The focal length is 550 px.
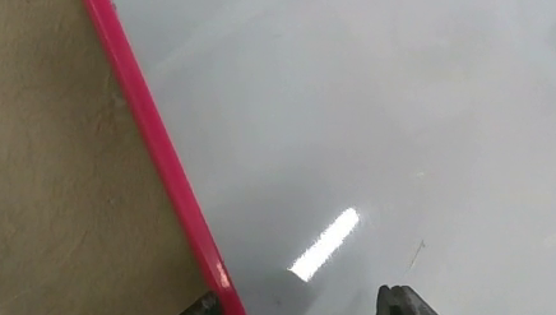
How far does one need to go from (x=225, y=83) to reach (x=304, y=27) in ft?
0.118

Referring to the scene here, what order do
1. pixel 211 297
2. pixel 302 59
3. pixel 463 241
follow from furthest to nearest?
1. pixel 463 241
2. pixel 302 59
3. pixel 211 297

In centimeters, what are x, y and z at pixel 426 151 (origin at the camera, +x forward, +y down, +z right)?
(21.2, -0.3, 5.9)

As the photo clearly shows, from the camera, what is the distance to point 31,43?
0.170m

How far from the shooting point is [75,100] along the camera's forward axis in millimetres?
173

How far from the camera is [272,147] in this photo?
0.188 m

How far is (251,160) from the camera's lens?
0.607 feet

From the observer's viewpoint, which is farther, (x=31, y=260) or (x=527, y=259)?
(x=527, y=259)

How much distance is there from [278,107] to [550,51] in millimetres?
138

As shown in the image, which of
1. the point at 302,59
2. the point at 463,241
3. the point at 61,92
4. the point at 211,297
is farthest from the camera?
the point at 463,241

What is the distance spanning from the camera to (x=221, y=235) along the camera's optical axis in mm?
180

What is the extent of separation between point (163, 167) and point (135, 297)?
4.1cm

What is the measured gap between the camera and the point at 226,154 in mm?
182

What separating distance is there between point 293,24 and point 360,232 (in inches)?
3.04

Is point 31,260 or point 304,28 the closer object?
point 31,260

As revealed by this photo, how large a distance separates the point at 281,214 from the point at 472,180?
0.087 metres

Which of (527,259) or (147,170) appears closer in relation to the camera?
(147,170)

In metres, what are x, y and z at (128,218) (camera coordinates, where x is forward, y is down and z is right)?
(0.175, 0.019, -0.046)

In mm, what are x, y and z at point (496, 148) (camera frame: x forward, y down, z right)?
(227, -4, 94)

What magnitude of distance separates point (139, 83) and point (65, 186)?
0.123ft

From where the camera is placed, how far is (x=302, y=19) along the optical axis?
0.196 meters

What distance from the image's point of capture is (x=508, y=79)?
23.2cm

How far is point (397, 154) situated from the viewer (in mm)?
207
